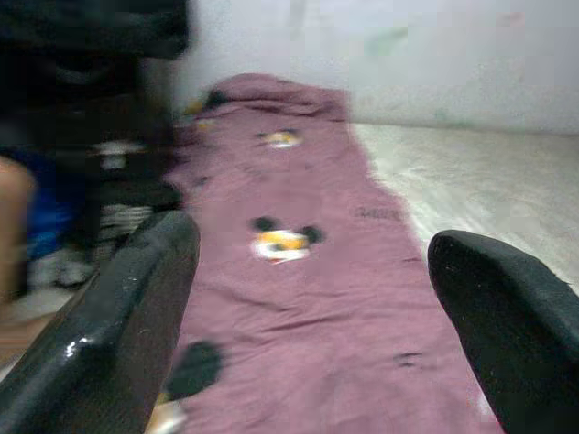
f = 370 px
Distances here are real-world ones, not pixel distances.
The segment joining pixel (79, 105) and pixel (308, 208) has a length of 58 centimetres.
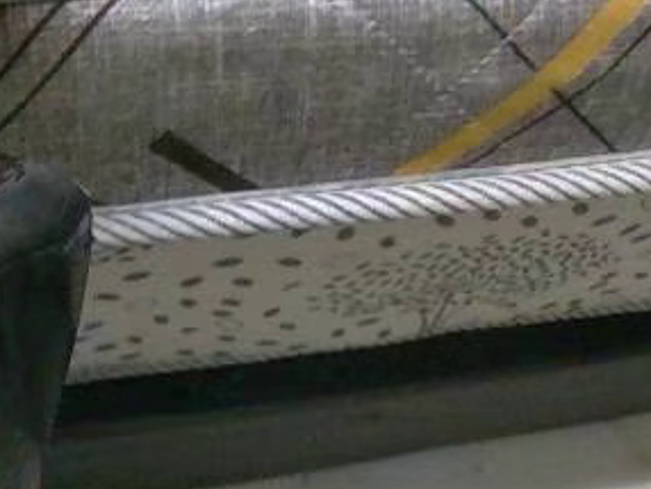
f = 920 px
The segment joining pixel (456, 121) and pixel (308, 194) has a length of 4 centimetres.
